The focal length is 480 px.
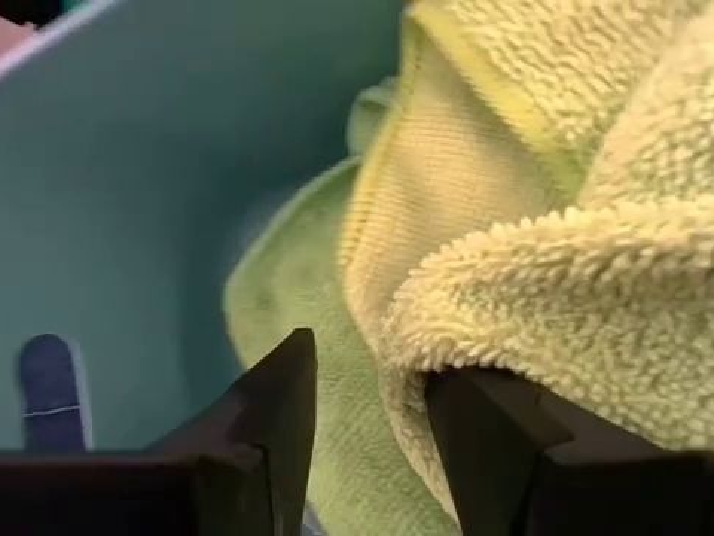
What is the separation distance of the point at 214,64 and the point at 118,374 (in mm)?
110

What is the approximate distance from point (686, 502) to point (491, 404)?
0.101ft

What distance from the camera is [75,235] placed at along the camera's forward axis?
15.0cm

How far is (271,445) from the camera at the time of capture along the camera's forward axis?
59 millimetres

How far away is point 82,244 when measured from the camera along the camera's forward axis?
6.05 inches

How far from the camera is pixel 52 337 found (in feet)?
0.484

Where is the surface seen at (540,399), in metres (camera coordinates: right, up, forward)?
(0.026, -0.018, 0.069)

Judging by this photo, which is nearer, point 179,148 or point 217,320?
point 179,148

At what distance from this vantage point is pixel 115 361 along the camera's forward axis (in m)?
0.165

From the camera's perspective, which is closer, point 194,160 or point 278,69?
point 278,69

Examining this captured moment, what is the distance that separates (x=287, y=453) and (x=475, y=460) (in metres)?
0.028

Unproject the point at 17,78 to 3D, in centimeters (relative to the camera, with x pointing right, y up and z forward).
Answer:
(-8.2, 4.6, 11.0)

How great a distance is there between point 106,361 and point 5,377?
0.032m

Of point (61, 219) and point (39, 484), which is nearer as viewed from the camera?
point (39, 484)

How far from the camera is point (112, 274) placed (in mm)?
165

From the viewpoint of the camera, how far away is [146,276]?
178mm

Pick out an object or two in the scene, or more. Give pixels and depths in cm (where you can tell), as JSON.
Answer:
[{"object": "lime towel", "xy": [568, 268]}, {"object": "blue tub", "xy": [122, 224], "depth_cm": 16.4}]

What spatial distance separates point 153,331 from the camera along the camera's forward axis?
181 mm
